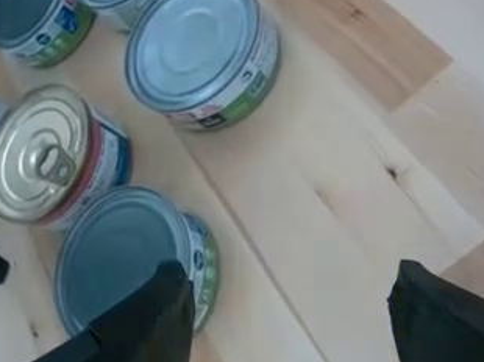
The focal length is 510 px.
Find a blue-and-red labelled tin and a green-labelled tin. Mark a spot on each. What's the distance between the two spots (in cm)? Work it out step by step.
Blue-and-red labelled tin: pixel (60, 152), depth ≈ 28.6 cm
Green-labelled tin: pixel (36, 17), depth ≈ 35.2 cm
Gap in the image plane ≈ 10.9 cm
Depth gap = 35.2 − 28.6 = 6.6 cm
Straight-line distance = √(gap in the image plane² + depth gap²) = √(10.9² + 6.6²) = 12.7 cm
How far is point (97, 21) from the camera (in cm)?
37.0
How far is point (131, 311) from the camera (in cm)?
8.0
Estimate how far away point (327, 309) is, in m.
0.23
